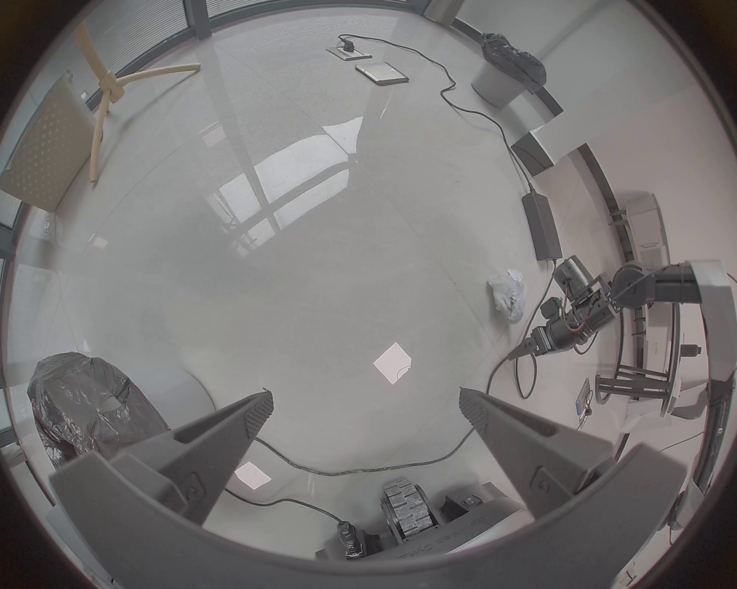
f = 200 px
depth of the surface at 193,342 It's 26.6 centimetres away.
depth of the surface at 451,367 It's 37.4 centimetres away.
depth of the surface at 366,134 It's 36.8 centimetres away.
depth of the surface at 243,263 It's 29.7 centimetres away.
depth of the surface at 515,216 It's 45.8 centimetres away.
